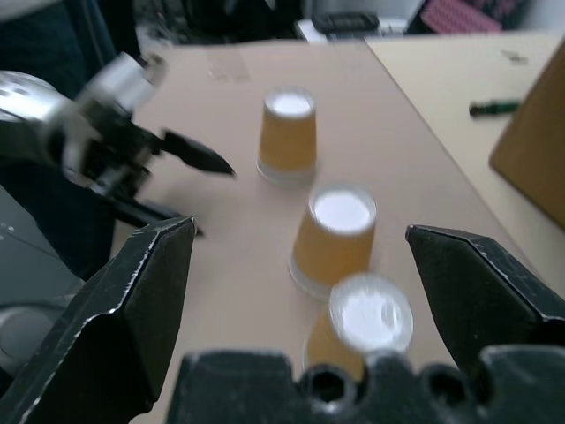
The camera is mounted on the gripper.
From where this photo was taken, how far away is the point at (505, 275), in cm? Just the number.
7
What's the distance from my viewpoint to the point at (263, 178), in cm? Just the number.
40
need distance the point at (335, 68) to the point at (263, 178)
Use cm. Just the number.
30
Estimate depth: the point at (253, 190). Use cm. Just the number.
39
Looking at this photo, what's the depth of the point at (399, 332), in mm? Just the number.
201
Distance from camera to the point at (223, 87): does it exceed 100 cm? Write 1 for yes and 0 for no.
0
